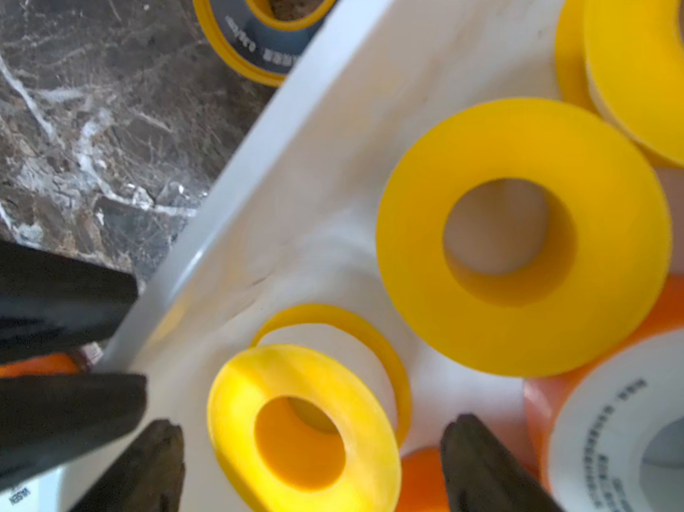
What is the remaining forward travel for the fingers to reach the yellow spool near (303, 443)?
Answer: In the pointing direction, the distance still to close between the jaws and the yellow spool near (303, 443) is 1.7 cm.
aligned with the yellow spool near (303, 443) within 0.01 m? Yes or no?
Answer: no
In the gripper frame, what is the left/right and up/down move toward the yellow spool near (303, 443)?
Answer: The alignment correction needed for the yellow spool near (303, 443) in gripper coordinates is 0.3 cm to the left and 2.5 cm down.
